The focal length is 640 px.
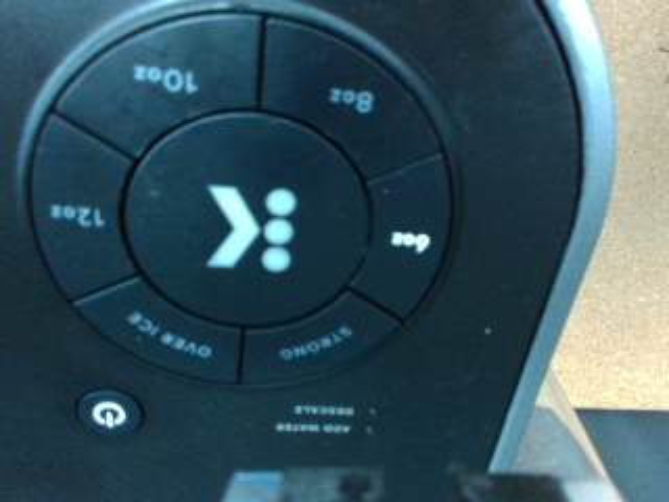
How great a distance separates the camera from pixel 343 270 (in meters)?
0.108

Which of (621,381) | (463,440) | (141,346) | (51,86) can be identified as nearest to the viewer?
(51,86)

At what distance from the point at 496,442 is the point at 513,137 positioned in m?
0.068

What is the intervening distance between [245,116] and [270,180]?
1.1 centimetres

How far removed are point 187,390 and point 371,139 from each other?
0.193ft

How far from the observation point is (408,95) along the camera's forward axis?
9.4 centimetres

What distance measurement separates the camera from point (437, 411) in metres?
0.128

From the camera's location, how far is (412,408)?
12.7cm

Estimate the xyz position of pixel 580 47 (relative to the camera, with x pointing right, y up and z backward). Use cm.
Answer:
(3.4, 3.0, -9.4)

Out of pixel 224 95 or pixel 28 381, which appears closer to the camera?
pixel 224 95

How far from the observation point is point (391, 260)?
0.354ft

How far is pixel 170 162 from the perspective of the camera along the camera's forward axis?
9.6 cm

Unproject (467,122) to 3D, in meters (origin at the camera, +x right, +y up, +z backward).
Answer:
(0.019, 0.019, -0.097)

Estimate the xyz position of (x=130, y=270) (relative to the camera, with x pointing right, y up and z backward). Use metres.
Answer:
(-0.035, -0.003, -0.105)

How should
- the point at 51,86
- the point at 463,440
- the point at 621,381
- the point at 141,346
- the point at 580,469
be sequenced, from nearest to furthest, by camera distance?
1. the point at 51,86
2. the point at 141,346
3. the point at 463,440
4. the point at 580,469
5. the point at 621,381

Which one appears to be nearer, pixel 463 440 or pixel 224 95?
pixel 224 95

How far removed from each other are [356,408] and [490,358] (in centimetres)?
2.8

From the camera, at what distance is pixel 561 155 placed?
10.2 cm

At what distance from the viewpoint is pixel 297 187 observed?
10.0 centimetres

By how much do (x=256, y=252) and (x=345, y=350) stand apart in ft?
0.087

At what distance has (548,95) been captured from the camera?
9.6cm
